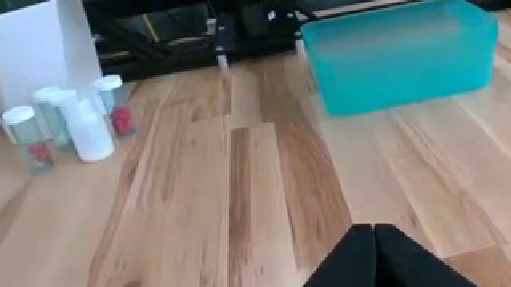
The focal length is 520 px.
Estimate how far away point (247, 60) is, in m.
0.68
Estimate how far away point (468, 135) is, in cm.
43.4
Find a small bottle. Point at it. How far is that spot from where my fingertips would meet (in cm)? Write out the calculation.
Where the fingertips would meet: pixel (379, 244), depth ≈ 10.9 cm
Small bottle: pixel (18, 117), depth ≈ 46.4 cm
Forward = object depth − fingertip depth = 46.4 − 10.9 = 35.5 cm
Right of the fingertips ≈ -29.2 cm
Down from the fingertips ≈ -5.3 cm
Distance = √(forward² + right² + down²) = √(35.5² + (-29.2)² + (-5.3)²) = 46.3 cm
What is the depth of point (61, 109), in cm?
47.7
